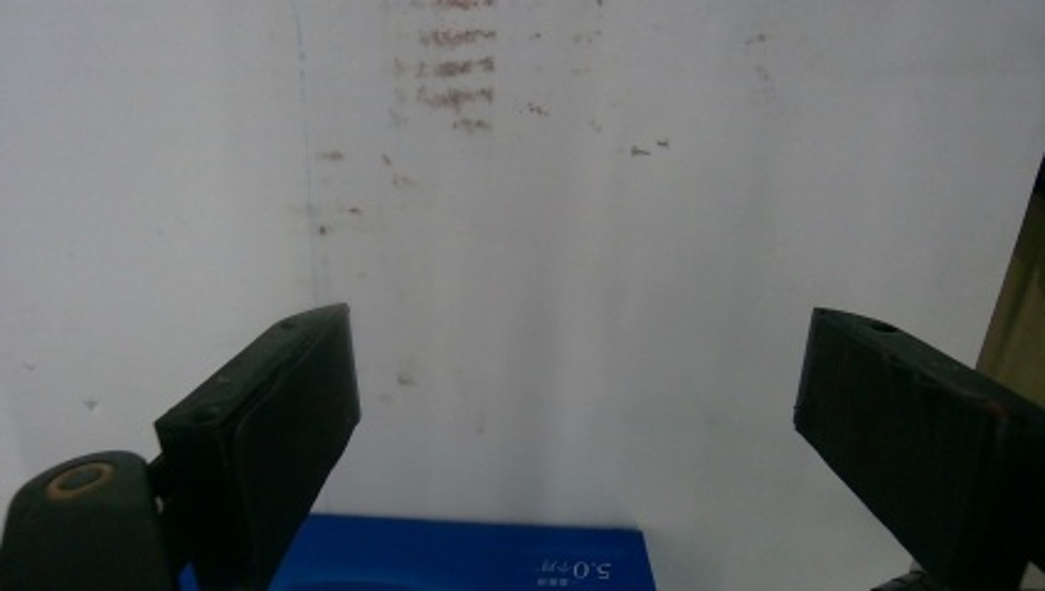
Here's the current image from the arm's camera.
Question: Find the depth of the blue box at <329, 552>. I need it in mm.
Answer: In camera coordinates, the blue box at <329, 552> has a depth of 248 millimeters.

